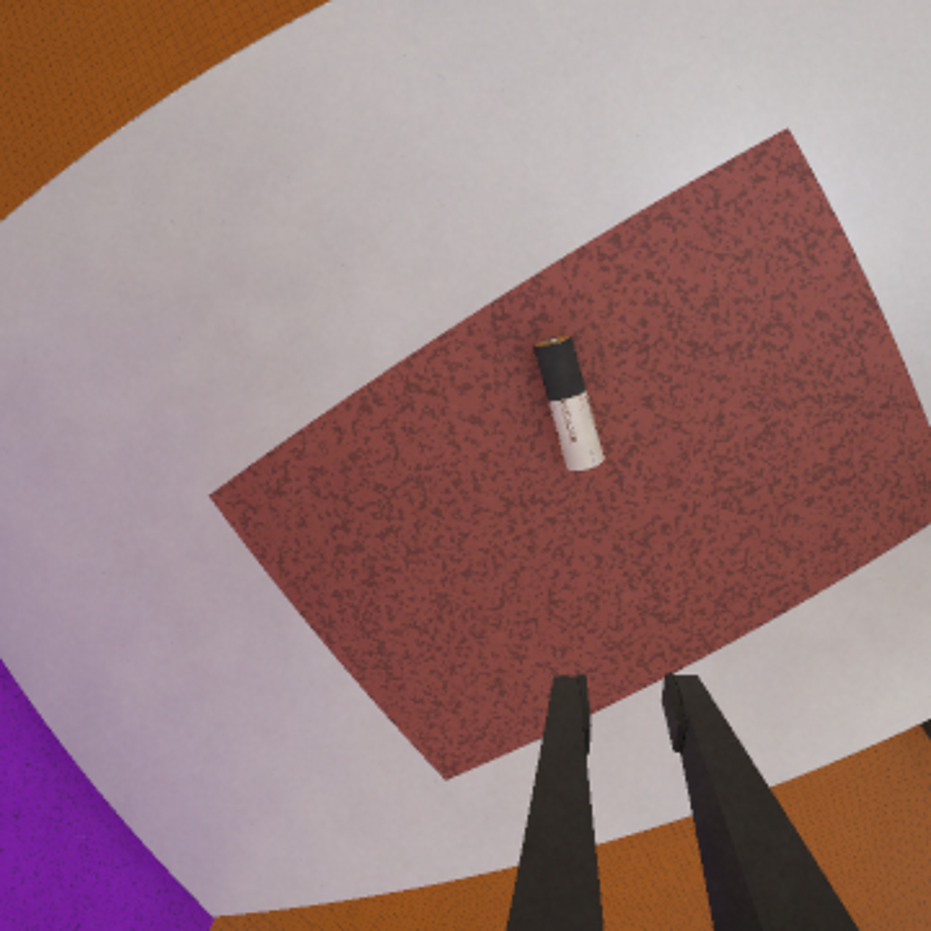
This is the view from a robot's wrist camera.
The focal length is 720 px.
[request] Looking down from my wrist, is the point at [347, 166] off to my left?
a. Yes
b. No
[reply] a
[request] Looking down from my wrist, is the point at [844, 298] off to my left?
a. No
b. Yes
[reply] a
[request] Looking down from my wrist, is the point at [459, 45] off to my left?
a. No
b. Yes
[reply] b
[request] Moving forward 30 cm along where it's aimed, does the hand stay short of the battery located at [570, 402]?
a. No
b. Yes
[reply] a
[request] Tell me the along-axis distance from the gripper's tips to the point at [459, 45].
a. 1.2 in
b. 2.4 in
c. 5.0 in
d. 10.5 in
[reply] d
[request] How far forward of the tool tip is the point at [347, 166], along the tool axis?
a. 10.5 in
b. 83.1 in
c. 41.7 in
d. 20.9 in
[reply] a
